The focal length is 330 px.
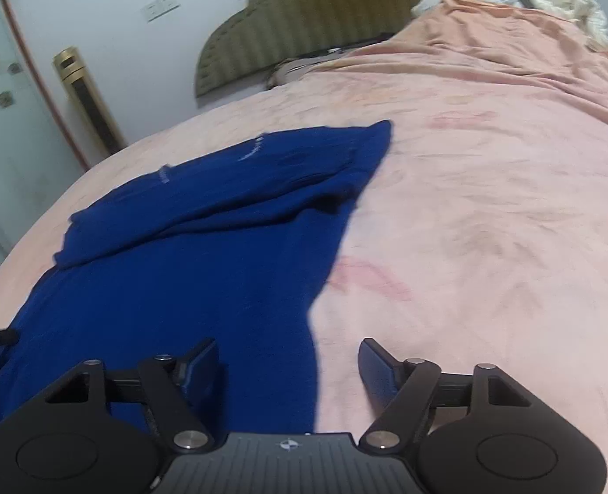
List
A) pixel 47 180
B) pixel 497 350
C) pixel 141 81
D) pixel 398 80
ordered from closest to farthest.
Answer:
pixel 497 350 < pixel 398 80 < pixel 47 180 < pixel 141 81

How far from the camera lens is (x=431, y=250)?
0.184 metres

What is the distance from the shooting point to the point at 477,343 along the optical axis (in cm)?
13.0

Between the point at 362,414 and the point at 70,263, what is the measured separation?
0.378 metres

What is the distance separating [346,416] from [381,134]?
0.876 ft

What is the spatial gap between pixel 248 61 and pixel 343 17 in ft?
1.657

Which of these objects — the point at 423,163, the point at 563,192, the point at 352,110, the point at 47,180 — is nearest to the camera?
the point at 563,192

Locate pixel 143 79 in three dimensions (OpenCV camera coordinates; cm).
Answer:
(-77.2, -84.2, 130.9)

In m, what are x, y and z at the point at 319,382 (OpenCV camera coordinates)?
(0.007, 0.062, 0.143)

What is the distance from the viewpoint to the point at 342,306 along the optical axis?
176 mm

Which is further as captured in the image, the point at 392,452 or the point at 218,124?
the point at 218,124

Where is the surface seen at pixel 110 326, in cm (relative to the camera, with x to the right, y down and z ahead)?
(-14.9, 5.9, 21.5)

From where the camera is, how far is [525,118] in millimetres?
270

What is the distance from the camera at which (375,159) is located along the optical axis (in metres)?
0.281

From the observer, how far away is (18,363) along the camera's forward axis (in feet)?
0.622

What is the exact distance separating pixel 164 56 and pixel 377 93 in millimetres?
1326

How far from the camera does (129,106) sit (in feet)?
4.505

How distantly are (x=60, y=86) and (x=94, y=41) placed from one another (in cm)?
30.6

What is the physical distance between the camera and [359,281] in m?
0.186

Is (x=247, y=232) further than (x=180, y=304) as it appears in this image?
Yes

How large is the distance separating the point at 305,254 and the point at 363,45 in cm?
148.9

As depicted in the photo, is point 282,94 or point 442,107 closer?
point 442,107

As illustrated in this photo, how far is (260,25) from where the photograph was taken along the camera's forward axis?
124.6 centimetres
